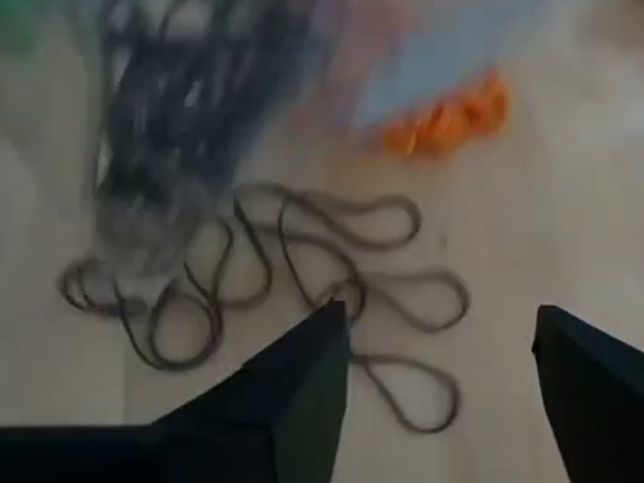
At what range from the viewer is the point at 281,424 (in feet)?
0.21

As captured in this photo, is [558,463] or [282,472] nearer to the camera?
[282,472]

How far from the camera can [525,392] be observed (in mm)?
225

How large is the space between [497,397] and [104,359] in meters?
0.17

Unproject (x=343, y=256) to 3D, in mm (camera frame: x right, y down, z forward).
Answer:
(11, 7, 243)

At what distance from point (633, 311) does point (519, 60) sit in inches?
6.53

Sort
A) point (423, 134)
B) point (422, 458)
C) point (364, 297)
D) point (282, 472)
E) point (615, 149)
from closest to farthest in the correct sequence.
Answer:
point (282, 472) < point (422, 458) < point (364, 297) < point (423, 134) < point (615, 149)

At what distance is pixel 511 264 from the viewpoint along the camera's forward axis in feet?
0.82

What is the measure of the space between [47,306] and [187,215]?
0.218ft

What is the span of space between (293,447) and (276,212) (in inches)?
7.26

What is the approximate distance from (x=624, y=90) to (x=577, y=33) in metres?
0.05

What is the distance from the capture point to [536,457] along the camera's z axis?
0.702 feet

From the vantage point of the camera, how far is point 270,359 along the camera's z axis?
0.08m

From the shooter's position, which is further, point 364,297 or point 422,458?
point 364,297

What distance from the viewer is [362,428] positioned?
21.3 cm

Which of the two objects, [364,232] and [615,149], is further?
[615,149]

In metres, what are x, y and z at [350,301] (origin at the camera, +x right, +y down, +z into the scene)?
(0.014, 0.028, 0.234)

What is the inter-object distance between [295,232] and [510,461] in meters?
0.14

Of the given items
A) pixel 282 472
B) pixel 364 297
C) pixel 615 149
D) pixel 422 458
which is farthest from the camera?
pixel 615 149

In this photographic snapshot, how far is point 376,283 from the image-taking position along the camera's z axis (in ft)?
0.78

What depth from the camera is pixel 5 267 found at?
22.8 centimetres

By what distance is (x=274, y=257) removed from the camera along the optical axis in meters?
0.24

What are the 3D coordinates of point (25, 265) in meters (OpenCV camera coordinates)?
(-0.122, 0.010, 0.228)
